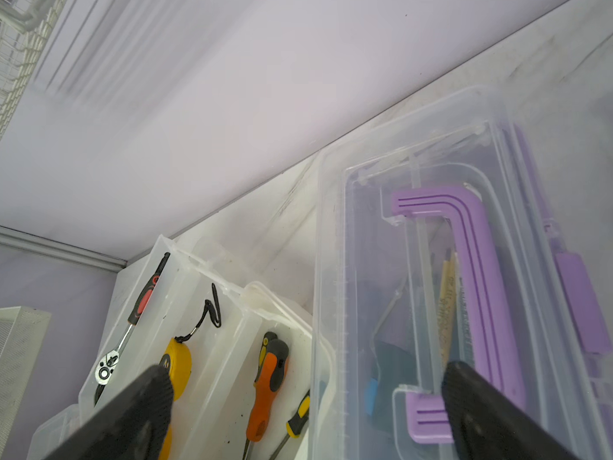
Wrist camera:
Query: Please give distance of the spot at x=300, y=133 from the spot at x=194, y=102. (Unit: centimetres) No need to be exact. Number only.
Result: 16
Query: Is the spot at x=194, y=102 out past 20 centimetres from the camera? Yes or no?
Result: yes
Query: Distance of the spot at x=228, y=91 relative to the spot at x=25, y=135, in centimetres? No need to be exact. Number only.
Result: 33
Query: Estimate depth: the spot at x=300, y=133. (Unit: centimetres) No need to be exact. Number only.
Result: 45
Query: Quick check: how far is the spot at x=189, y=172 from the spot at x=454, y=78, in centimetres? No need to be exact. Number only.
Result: 44
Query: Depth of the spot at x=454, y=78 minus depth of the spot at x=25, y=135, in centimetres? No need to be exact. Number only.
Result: -9
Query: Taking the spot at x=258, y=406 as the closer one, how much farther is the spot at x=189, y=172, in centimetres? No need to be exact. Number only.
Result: 18
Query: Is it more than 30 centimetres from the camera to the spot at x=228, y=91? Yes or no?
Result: yes
